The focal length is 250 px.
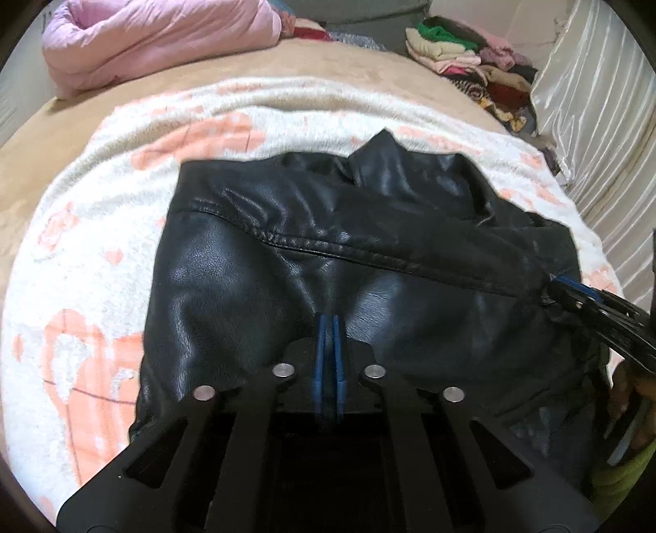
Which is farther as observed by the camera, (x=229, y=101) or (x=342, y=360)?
(x=229, y=101)

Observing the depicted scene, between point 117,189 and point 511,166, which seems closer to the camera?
point 117,189

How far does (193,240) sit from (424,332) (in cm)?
13.1

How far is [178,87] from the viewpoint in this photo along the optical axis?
335mm

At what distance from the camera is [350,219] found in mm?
136

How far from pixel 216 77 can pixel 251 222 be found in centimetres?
48.6

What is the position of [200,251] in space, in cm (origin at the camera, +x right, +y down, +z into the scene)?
(-6.2, -0.5, 11.2)

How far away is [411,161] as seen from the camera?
26.2 cm

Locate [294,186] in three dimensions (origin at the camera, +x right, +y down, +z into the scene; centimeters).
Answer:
(-1.9, -4.3, 14.1)

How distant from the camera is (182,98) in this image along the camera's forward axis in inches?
11.16

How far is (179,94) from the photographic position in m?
0.292

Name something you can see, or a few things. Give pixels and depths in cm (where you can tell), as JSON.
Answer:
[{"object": "rolled pink quilt", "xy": [160, 41]}, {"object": "black leather jacket", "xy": [328, 254], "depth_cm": 13.0}, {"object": "white-and-orange blanket", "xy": [82, 287]}]

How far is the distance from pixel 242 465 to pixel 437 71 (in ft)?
5.603

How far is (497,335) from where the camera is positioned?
5.32 inches

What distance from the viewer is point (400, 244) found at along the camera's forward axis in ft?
0.447

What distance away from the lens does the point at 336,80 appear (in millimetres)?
462

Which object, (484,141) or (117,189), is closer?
(117,189)

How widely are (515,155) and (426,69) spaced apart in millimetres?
1014
